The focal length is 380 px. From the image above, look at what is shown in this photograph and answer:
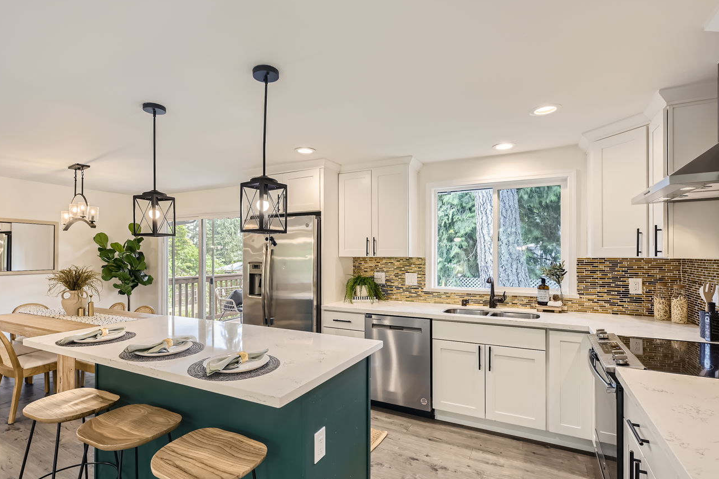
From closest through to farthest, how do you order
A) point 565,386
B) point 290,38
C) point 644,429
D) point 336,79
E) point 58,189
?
point 644,429 → point 290,38 → point 336,79 → point 565,386 → point 58,189

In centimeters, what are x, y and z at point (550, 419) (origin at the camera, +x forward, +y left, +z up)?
(274, -140, -133)

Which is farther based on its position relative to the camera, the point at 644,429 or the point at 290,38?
the point at 290,38

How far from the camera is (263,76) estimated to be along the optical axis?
6.47 feet

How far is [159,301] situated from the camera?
5.72m

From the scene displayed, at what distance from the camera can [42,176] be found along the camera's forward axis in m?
4.42

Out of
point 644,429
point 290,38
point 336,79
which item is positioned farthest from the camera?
point 336,79

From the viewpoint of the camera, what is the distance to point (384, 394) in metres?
3.35

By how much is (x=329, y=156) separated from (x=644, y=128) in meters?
2.40

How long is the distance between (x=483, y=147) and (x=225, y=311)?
412 centimetres

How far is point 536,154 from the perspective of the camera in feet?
11.5

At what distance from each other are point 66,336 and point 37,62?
1396 millimetres

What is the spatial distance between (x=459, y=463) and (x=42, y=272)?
17.8 ft

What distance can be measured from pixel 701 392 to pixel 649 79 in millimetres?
1628

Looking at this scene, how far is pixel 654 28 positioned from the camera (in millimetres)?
1662

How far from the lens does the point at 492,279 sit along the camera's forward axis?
3494mm

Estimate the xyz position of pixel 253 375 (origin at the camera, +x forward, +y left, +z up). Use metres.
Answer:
(1.48, 0.43, -0.55)

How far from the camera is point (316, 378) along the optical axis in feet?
4.76

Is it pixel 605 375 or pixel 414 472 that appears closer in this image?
pixel 605 375

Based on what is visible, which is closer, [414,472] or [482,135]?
[414,472]

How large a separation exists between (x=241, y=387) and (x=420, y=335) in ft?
6.91

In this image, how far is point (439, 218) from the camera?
3.97 m

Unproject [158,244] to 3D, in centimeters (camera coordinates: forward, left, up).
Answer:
(579, 315, -8)
